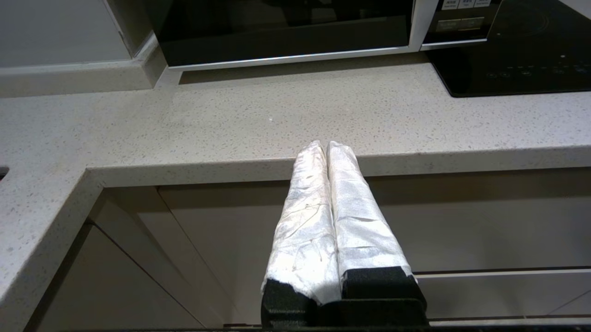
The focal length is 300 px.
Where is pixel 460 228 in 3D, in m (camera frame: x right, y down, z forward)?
(0.266, 0.097, 0.490)

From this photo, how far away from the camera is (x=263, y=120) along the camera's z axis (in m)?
0.398

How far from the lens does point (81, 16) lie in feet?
1.360

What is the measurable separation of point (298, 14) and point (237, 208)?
28.6cm

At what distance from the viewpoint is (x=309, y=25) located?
0.423 m

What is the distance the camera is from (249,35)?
0.430 m

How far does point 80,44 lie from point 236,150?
308 mm

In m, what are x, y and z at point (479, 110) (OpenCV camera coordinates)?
(0.230, -0.072, 0.378)

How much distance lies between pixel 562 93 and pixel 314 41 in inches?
13.18

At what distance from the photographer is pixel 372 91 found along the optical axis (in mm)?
418

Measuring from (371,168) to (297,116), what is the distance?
119 mm

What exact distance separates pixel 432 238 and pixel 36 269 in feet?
1.782

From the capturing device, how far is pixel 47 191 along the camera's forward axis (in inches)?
13.68

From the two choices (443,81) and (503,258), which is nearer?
(443,81)

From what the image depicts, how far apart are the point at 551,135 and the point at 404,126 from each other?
0.530 ft

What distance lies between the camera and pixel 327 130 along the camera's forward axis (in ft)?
1.223

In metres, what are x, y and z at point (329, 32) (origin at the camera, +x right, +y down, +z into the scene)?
(0.047, -0.195, 0.430)

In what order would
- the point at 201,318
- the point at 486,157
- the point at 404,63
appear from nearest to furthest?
the point at 486,157
the point at 404,63
the point at 201,318

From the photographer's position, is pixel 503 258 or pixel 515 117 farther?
pixel 503 258

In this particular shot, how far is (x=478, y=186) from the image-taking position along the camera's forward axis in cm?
40.7

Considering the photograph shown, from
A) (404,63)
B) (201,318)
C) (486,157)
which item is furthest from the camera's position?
(201,318)

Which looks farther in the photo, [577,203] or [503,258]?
[503,258]

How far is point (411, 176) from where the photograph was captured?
0.400 m
